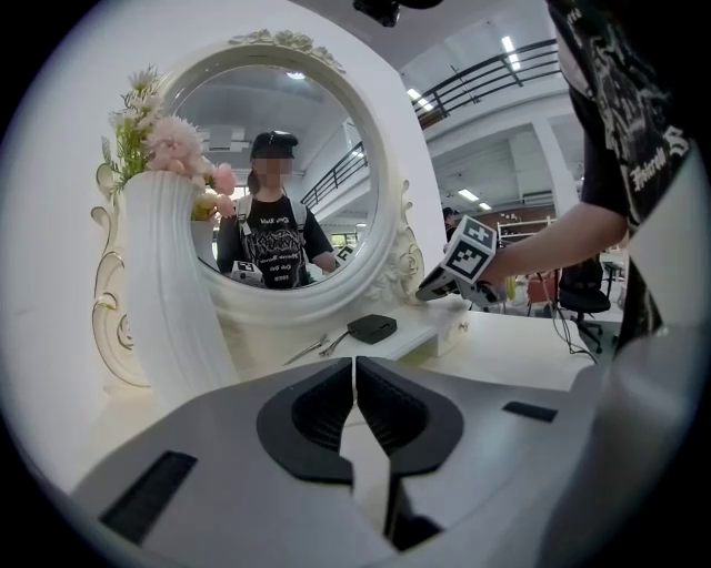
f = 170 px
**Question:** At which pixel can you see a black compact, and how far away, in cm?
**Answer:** (370, 327), 26.3 centimeters

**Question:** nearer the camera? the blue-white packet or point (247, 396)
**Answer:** This image doesn't seem to have a blue-white packet in it.

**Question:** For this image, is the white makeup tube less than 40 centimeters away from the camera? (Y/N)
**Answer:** This image doesn't seem to have a white makeup tube in it.

